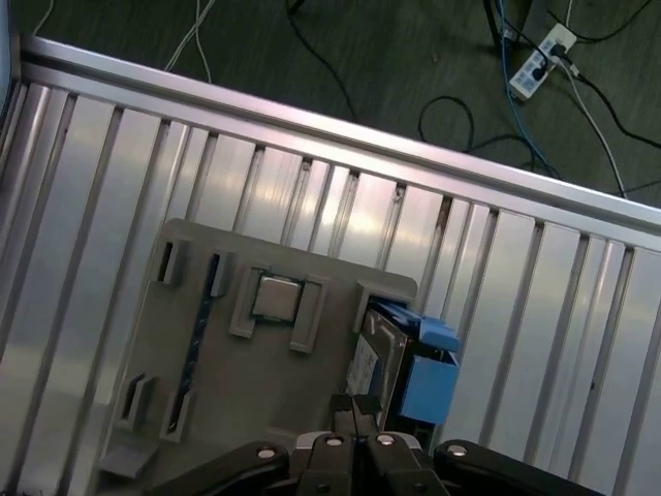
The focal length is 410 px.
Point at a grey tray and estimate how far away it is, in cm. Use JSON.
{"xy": [270, 383], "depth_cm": 32.1}
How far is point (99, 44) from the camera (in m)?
1.184
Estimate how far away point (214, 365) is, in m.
0.321
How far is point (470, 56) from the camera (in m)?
1.191
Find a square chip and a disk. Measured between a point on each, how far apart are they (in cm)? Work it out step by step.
Square chip: pixel (276, 296), depth: about 31.5 cm
Disk: pixel (374, 357), depth: about 22.8 cm
Gap across the image: about 7.0 cm
Depth gap = 31.5 - 22.8 = 8.7 cm
Total distance = sqrt(gap across the image^2 + depth gap^2) = sqrt(7.0^2 + 8.7^2) = 11.2 cm
